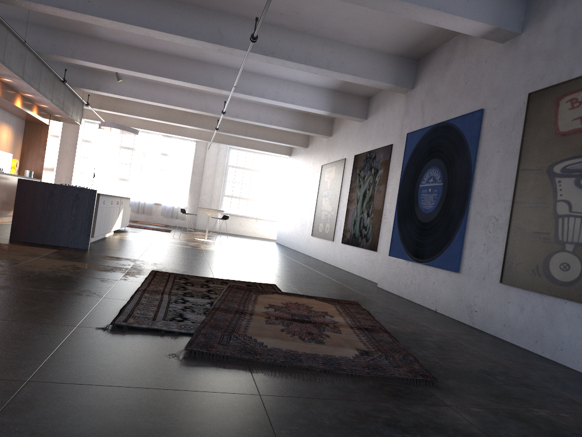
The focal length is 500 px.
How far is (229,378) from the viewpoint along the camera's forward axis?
2.82 m

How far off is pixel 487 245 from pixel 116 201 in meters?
8.42

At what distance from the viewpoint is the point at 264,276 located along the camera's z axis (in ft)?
26.1

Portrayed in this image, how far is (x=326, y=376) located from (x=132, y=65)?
9.10 metres

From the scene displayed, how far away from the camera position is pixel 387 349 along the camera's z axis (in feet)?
13.1

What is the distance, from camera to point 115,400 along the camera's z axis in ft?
7.47

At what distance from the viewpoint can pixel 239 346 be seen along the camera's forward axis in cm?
339

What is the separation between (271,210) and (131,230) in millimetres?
9316

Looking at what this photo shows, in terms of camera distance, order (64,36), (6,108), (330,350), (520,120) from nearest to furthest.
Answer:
(330,350)
(520,120)
(64,36)
(6,108)

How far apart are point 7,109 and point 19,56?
2865mm

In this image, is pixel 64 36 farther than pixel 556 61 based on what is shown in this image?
Yes

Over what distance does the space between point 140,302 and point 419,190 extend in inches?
190

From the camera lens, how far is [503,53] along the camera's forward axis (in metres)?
6.17

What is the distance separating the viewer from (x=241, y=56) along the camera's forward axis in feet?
27.0

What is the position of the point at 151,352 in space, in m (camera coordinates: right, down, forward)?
(-0.98, 0.75, 3.07)

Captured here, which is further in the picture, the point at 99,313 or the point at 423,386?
the point at 99,313

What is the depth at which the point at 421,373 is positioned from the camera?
3375mm

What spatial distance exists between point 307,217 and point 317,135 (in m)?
2.68

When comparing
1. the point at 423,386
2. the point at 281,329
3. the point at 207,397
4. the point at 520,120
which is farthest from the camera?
the point at 520,120

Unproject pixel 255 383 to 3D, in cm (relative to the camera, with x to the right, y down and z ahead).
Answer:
(-32, 86, 280)

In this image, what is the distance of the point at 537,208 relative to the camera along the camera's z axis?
514cm

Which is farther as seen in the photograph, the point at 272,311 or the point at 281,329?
the point at 272,311

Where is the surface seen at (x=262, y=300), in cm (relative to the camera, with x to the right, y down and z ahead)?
(-54, 76, 540)
